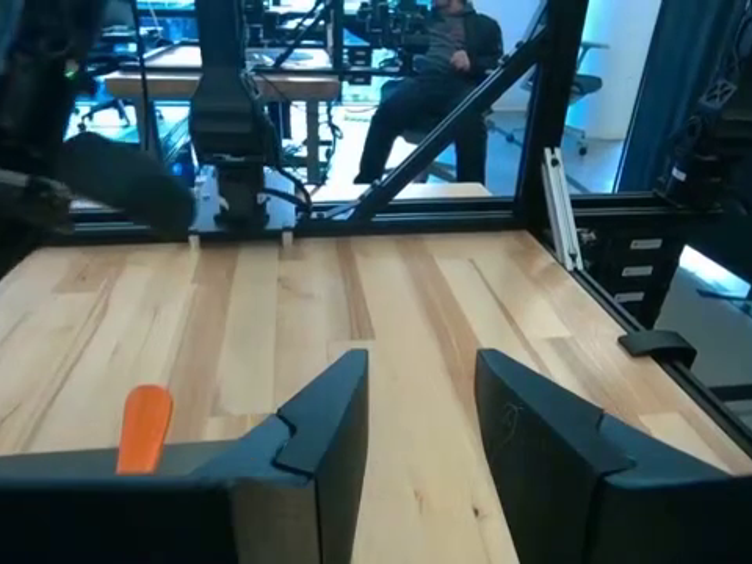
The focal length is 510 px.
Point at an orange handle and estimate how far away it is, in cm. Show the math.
Position in the image: (148, 401)
Opposite edges: (123, 428), (165, 433)
Span in the image = √((165 - 123)² + (433 - 428)²) = 42 px
True span ≈ 1.7 cm
Distance = focal length × true span / span in the image = 510 × 1.7 / 42 = 20.6 cm
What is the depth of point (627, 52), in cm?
336.8
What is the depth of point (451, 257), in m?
0.58
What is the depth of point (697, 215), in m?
0.67
